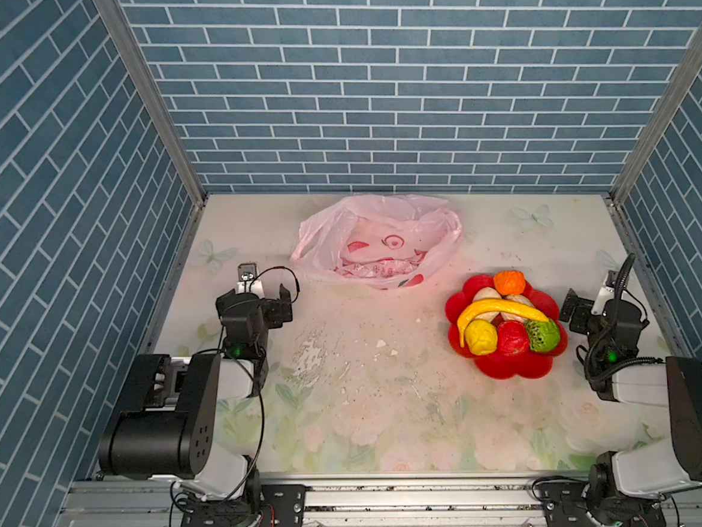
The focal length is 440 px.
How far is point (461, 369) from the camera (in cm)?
91.8
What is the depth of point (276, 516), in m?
0.739
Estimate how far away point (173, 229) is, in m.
1.152
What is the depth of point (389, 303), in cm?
102.1
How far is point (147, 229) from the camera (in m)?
1.020
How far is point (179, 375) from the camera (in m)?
0.521
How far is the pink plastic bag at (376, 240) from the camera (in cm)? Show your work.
Endpoints: (295, 236), (458, 245)
True size ≈ 34.0 cm
Apparent size = √((458 − 295)² + (245 − 236)²) = 163 px
Depth = focal length × true size ÷ apparent size = 440 × 34.0 ÷ 163 = 91.8 cm
